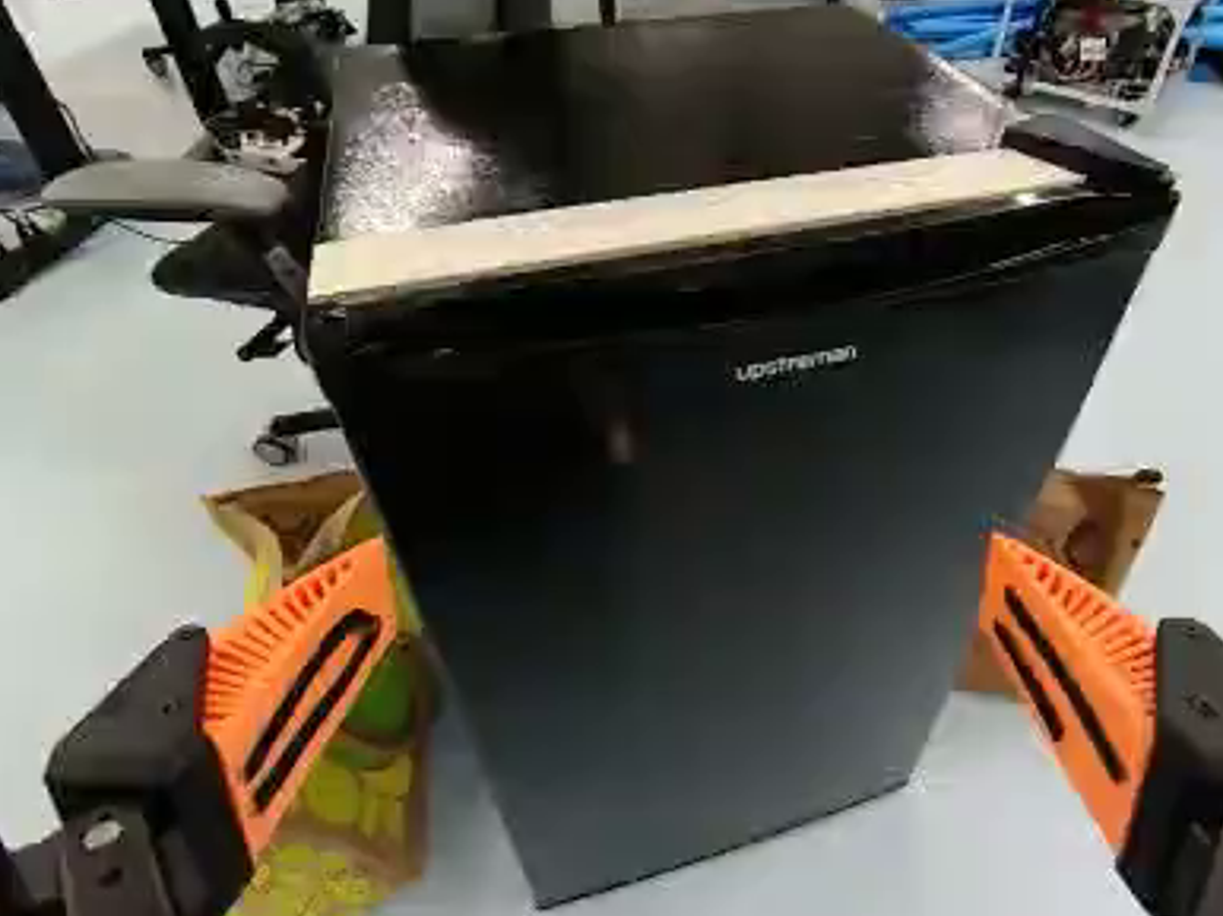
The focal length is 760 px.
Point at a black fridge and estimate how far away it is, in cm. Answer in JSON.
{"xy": [701, 331], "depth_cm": 37.7}
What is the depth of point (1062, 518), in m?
0.941
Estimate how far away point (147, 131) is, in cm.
250.8
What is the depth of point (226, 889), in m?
0.119
